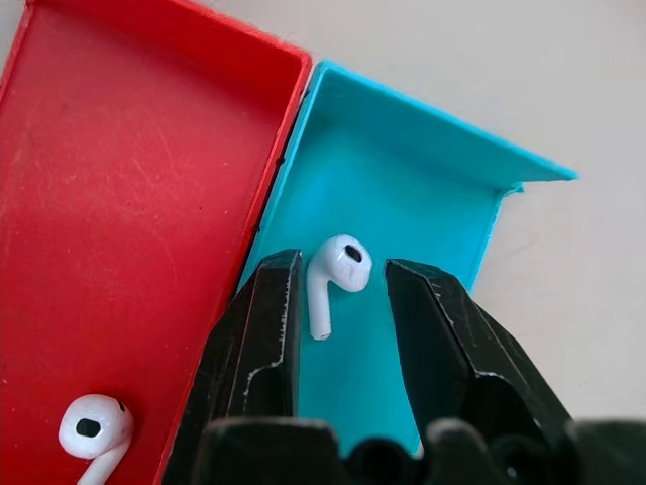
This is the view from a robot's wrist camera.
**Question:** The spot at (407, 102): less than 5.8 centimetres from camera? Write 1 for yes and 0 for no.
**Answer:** 0

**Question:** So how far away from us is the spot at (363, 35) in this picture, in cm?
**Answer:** Approximately 12.7 centimetres.

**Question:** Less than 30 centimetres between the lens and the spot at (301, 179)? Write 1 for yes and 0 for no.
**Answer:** 1

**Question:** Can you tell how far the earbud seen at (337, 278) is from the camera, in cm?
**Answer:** Approximately 11.4 centimetres.

